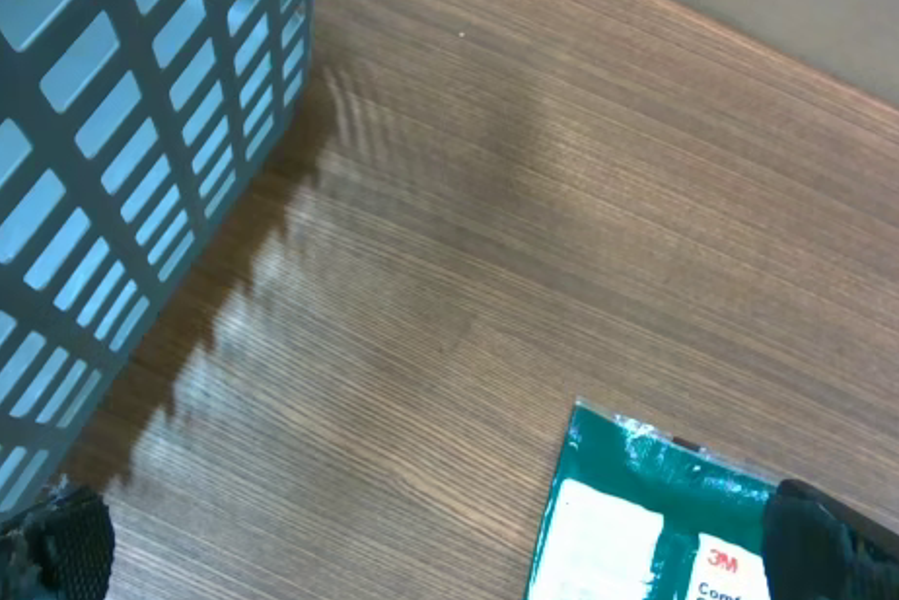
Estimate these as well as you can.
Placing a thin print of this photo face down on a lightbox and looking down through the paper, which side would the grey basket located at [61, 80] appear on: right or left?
right
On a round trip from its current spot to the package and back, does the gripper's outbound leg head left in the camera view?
no
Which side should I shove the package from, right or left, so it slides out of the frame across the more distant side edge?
right
